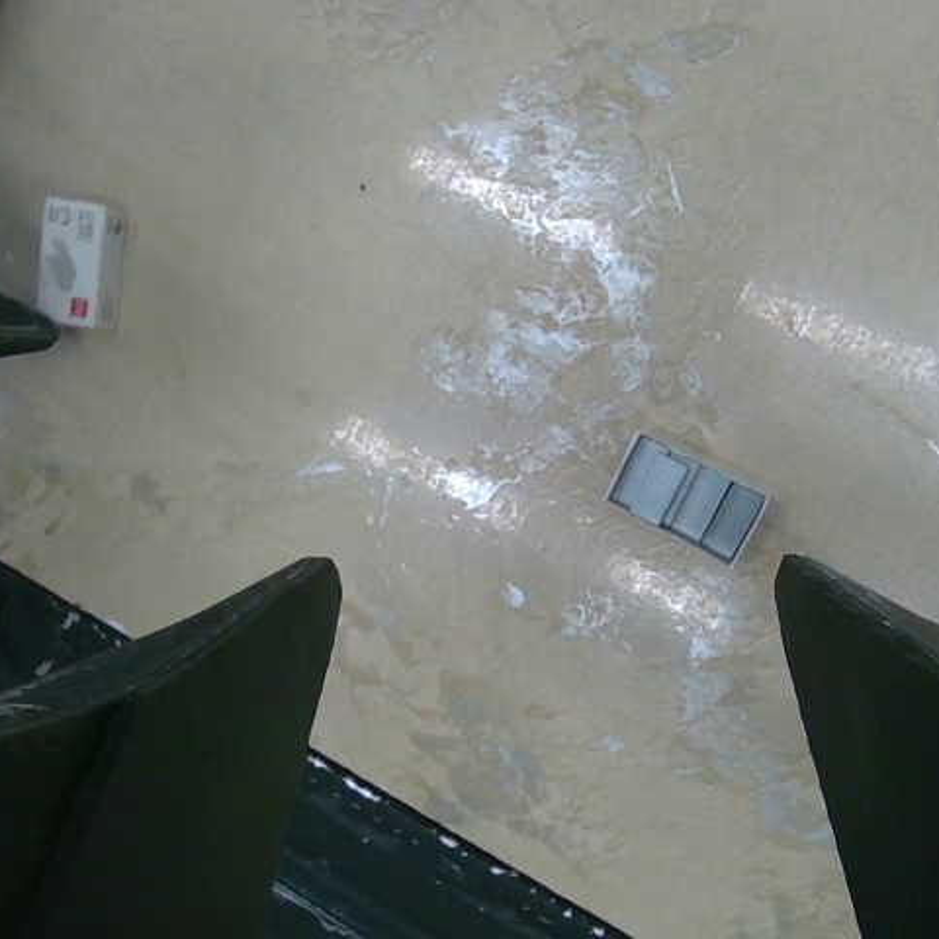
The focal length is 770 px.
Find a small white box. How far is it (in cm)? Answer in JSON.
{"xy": [83, 233], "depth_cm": 34.4}
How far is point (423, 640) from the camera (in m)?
0.33
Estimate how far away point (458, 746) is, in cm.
32.6
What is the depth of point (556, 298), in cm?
30.0
